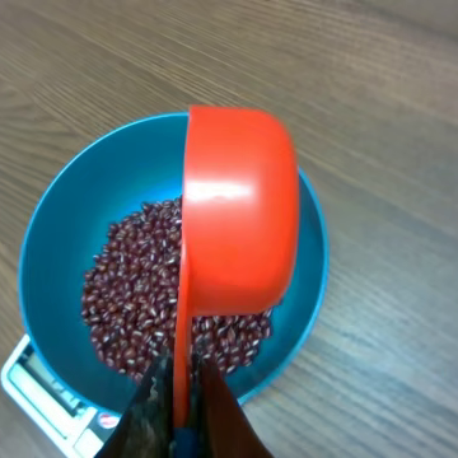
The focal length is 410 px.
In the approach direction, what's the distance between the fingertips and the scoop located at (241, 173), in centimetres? Approx. 1.9 cm.
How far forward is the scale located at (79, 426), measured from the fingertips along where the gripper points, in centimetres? Approx. 12.6 cm.
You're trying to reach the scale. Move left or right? Left.
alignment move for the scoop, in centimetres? Right 1.1 cm, up 4.3 cm.
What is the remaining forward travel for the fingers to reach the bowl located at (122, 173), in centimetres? Approx. 19.3 cm.
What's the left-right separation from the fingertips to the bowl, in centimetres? Left 4.9 cm.
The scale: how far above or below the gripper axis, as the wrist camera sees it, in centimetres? Down 16.9 cm.
